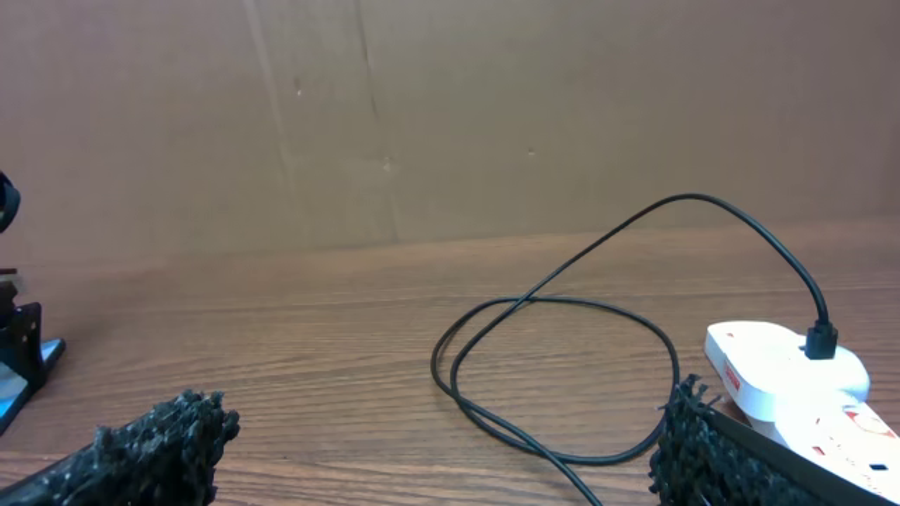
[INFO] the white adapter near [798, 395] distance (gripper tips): 10.7 inches.
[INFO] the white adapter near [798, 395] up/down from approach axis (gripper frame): 4.5 inches down.
